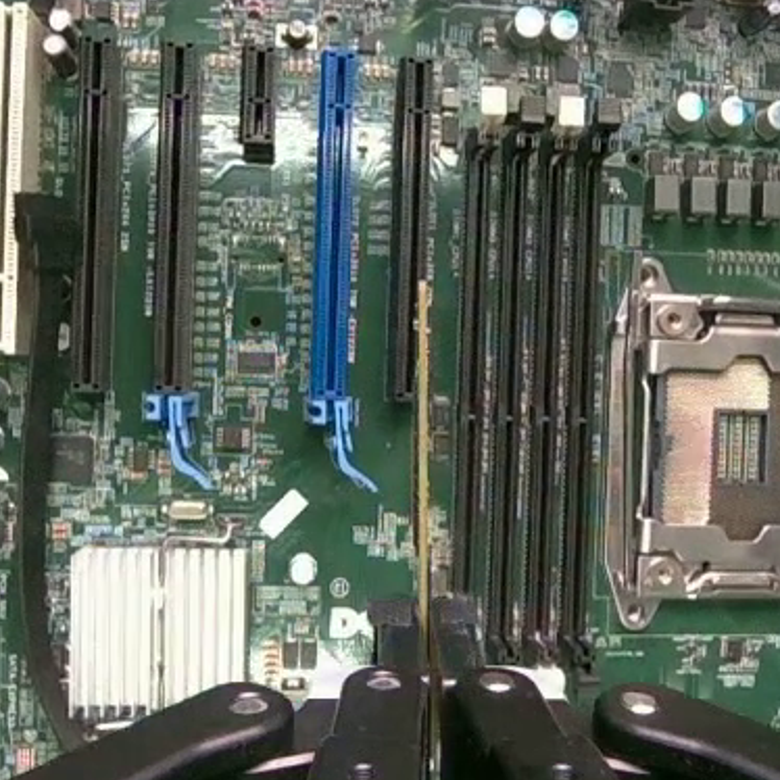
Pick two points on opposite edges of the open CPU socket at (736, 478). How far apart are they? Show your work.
Actual size: about 8.3 cm
Edge pixels: (736, 297), (736, 597)
Apparent size = 597 - 297 = 300 px
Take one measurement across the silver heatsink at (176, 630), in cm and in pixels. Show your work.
Actual size: about 4.4 cm
Edge pixels: (69, 630), (247, 630)
Apparent size = 247 - 69 = 178 px
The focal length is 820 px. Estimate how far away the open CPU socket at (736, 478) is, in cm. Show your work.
Distance from the camera = focal length * actual size / apparent size = 820 * 8.3 / 300 = 22.7 cm
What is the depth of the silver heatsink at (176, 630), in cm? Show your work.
Distance from the camera = focal length * actual size / apparent size = 820 * 4.4 / 178 = 20.3 cm
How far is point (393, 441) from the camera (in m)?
0.22
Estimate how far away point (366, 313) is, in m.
0.22
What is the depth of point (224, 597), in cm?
21.2
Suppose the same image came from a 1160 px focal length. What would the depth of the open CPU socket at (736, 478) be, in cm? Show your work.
Distance from the camera = focal length * actual size / apparent size = 1160 * 8.3 / 300 = 32.1 cm
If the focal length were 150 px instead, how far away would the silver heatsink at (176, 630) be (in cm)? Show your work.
Distance from the camera = focal length * actual size / apparent size = 150 * 4.4 / 178 = 3.7 cm
